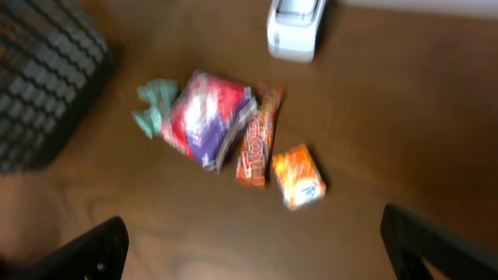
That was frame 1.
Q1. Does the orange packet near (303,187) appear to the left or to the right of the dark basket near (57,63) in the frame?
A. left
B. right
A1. B

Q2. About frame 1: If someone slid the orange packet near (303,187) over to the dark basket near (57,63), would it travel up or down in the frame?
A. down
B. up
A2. B

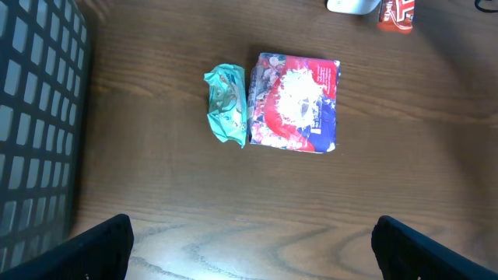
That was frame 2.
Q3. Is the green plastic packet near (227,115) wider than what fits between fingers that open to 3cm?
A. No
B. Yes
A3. B

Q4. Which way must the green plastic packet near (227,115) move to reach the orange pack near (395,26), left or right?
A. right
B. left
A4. A

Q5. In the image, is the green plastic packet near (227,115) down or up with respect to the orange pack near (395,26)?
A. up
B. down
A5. B

